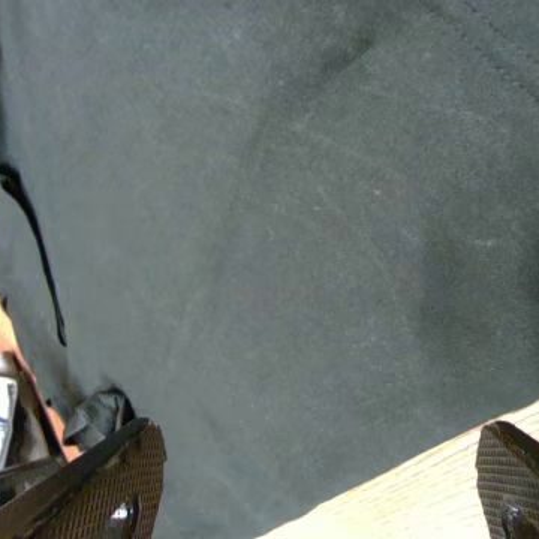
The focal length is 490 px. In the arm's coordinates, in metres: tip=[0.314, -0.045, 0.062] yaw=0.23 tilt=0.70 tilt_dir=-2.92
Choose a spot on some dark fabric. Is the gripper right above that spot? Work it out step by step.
Dark fabric: at (369, 210)
Where the gripper would land: (475, 310)
Error right in the picture ≈ -0.040 m
Error up in the picture ≈ 0.022 m
Picture right, in the arm's axes = (cos(yaw), sin(yaw)) = (cos(0.23), sin(0.23)) = (0.974, 0.228)
Picture up, in the arm's axes = (-sin(yaw), cos(yaw)) = (-0.228, 0.974)
Move = error right × picture right + error up × picture up = -0.040 × (0.974, 0.228) + 0.022 × (-0.228, 0.974) = (-0.044, 0.012) m
New position = tip + move = (0.314, -0.045) + (-0.044, 0.012) = (0.270, -0.033) m
Length of the move = √((-0.044)² + 0.012²) = 0.046 m
Lined up (within 0.02 m)? 0.046 ≥ 0.02, so no
